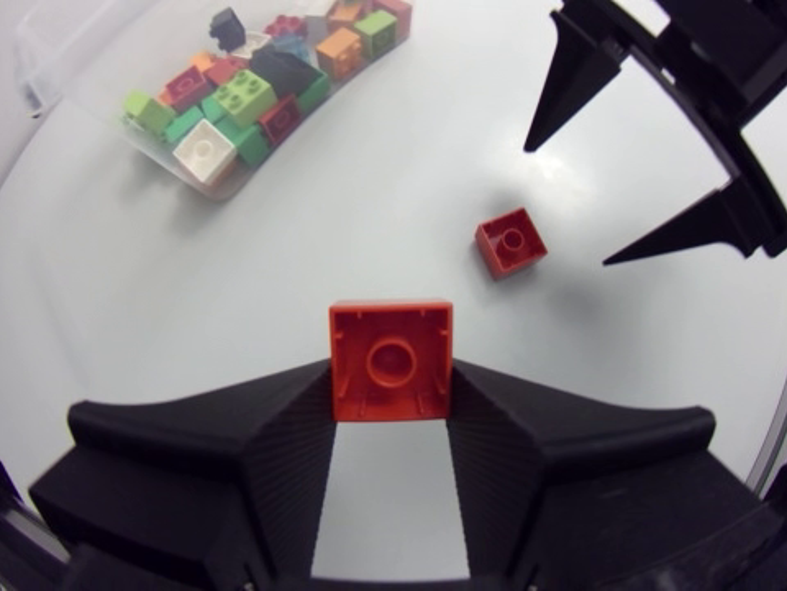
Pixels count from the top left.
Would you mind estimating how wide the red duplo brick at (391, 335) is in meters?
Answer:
The red duplo brick at (391, 335) is approximately 0.031 m in width.
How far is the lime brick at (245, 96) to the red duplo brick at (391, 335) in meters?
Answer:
The red duplo brick at (391, 335) lies at a distance from the lime brick at (245, 96) of about 0.188 m.
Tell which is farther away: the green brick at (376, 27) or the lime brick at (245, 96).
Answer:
Ranking the green brick at (376, 27) and the lime brick at (245, 96) by depth, the farther comes out as the green brick.
